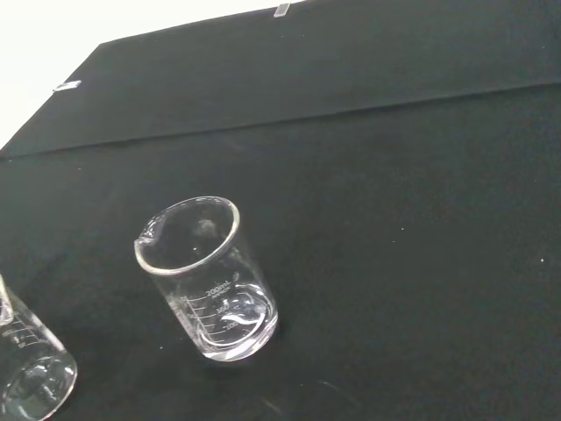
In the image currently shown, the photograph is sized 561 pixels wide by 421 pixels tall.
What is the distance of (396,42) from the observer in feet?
2.13

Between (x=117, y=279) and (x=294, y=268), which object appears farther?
(x=117, y=279)

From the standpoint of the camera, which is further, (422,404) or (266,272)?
(266,272)

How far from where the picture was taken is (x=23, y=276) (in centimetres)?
50.6

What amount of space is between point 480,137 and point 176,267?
0.955ft

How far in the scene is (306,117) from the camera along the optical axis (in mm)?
580

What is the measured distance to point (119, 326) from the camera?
42.4cm

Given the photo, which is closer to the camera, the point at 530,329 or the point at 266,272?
the point at 530,329

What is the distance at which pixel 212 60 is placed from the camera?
0.77 meters

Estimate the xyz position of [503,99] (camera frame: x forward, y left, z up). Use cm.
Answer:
(50.7, -20.7, 10.5)

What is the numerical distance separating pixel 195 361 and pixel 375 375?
12.7 cm

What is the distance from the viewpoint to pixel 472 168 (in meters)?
0.45

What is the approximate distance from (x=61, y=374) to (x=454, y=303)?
0.914 feet

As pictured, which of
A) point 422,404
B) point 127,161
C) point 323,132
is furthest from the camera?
point 127,161

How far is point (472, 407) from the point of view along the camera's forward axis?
0.30 meters

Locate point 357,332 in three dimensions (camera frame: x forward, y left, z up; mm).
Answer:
(359, -50, -82)

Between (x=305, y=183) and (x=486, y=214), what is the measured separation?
16.1cm

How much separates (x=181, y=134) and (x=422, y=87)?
27.4 centimetres

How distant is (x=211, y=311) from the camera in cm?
33.8

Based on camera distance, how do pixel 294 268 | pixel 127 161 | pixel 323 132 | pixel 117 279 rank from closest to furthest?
pixel 294 268 → pixel 117 279 → pixel 323 132 → pixel 127 161

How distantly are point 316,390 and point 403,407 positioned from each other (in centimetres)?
5.4

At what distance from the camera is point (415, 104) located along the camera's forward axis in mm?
542

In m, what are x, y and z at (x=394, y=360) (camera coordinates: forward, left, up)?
(0.336, -0.070, -0.094)
